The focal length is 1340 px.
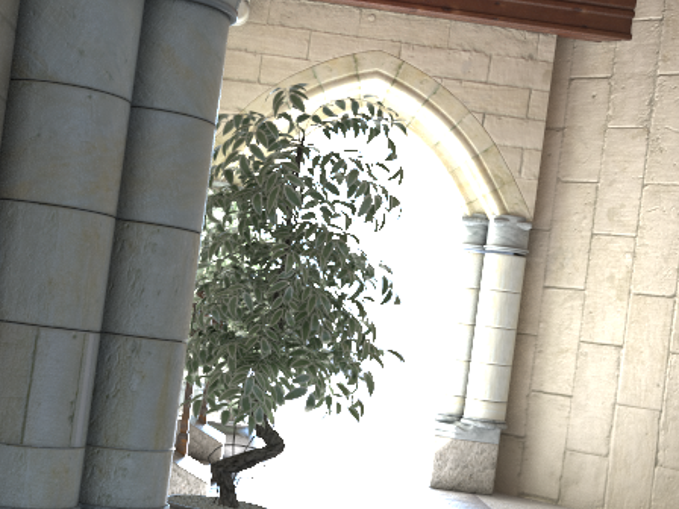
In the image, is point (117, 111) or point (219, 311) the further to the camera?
point (219, 311)

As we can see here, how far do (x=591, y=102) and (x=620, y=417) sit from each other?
201 cm

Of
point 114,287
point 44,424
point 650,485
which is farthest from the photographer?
point 650,485

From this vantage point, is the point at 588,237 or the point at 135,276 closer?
the point at 135,276

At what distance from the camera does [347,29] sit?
8517 millimetres

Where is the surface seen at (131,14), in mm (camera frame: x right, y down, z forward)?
(-409, -470, 2655)

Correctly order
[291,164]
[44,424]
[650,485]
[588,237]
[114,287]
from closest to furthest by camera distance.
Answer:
[44,424] → [114,287] → [291,164] → [650,485] → [588,237]

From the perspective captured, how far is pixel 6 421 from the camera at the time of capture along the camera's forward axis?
2530 millimetres

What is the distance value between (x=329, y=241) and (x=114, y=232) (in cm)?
122

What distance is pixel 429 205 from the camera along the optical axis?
34.0 ft

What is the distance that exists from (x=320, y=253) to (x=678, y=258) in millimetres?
4665

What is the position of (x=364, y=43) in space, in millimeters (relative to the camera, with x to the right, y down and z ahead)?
(156, -1324, 8513)

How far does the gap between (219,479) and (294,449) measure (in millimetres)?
5825

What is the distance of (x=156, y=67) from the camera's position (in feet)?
9.01

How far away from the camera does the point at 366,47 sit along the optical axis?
27.9 ft

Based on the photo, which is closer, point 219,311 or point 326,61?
point 219,311

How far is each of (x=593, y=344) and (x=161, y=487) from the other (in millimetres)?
5896

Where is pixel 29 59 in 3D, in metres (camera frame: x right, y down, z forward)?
(-0.59, -0.37, 2.58)

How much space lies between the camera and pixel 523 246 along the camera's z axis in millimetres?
8507

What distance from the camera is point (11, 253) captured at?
2.55 metres

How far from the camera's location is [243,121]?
162 inches

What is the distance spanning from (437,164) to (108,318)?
6115 millimetres

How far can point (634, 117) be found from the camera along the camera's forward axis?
8.37m
